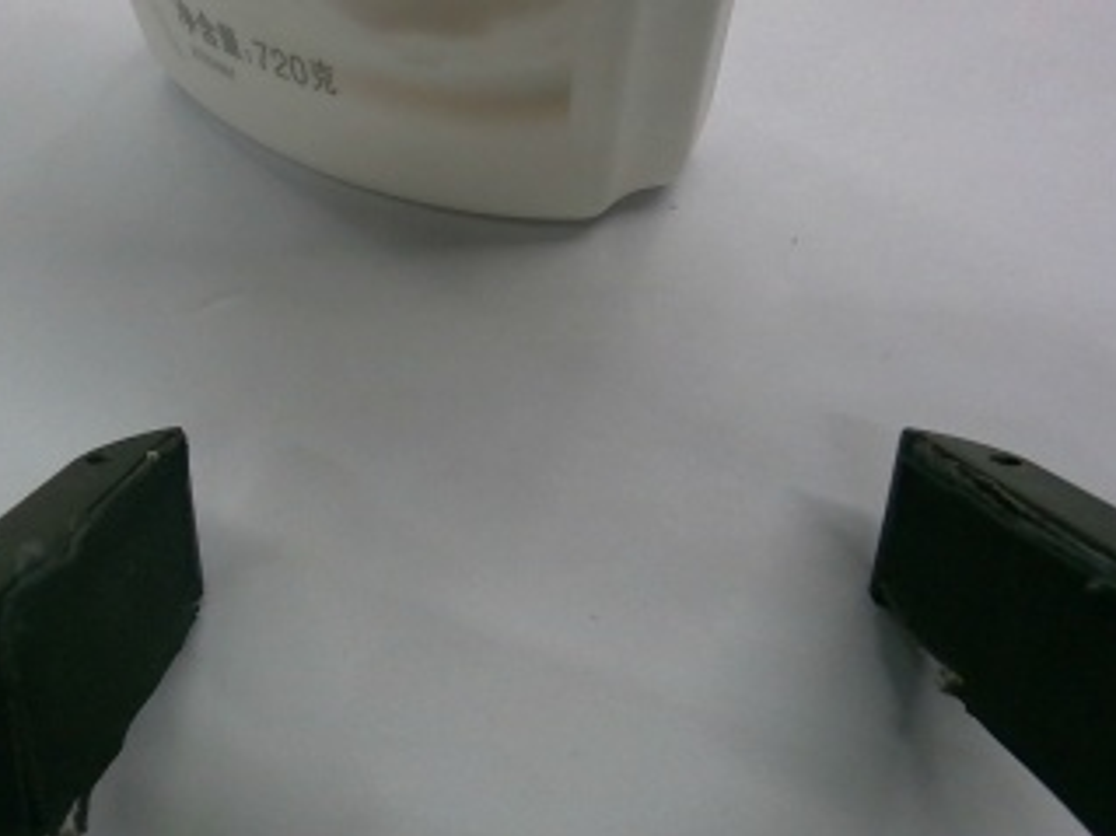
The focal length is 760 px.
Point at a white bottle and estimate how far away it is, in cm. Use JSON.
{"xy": [481, 106], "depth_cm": 10.0}
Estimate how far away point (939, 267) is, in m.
0.123
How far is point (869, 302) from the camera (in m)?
0.120
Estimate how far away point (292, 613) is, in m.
0.098
